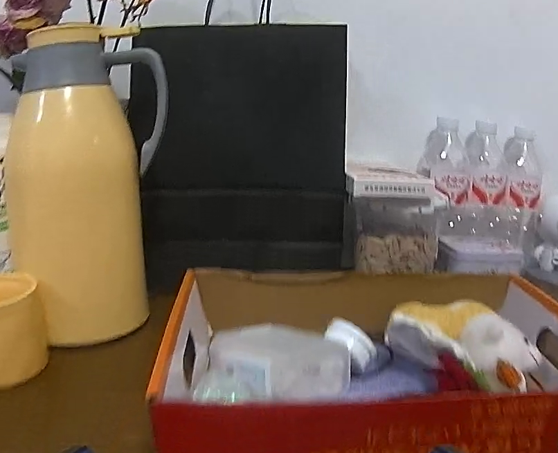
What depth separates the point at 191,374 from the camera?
0.37 meters

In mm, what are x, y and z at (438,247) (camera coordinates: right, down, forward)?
(218, 24, 686)

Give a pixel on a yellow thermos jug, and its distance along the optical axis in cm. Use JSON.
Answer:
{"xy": [75, 207], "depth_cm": 45.4}

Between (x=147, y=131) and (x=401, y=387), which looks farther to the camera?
(x=147, y=131)

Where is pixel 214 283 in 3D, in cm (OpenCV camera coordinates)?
(-6.0, 5.3, 48.2)

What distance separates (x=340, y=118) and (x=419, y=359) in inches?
12.74

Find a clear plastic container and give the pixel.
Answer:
(275, 362)

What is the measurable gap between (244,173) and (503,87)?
16.66 inches

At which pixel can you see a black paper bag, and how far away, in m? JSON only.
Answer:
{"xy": [245, 137], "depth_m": 0.605}

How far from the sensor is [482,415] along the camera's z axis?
0.27m

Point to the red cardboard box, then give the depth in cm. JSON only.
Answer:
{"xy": [392, 438], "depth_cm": 27.1}

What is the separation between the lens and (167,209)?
24.16 inches

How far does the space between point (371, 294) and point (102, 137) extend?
0.977 ft

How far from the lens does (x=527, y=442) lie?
281mm

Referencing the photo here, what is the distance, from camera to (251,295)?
0.49 m

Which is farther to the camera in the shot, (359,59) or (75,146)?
(359,59)

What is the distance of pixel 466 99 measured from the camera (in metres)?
0.72

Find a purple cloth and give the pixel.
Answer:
[379, 386]

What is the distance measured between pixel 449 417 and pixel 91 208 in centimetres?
35.7

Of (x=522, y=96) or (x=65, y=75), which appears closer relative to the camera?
(x=65, y=75)

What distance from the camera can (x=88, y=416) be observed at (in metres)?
0.36

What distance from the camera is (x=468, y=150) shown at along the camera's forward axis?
72.1 cm
